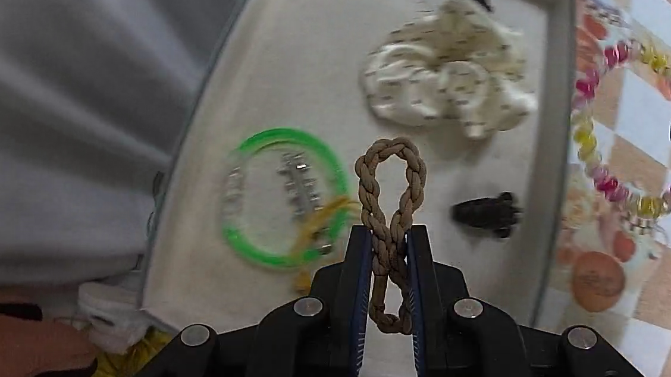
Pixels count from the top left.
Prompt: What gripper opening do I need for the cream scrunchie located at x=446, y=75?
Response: 0.090m

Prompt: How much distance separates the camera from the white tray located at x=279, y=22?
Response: 0.235m

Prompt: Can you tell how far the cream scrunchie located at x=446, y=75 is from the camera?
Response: 0.199m

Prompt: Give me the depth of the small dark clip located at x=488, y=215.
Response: 0.197m

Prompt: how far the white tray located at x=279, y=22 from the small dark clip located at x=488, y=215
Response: 0.183m

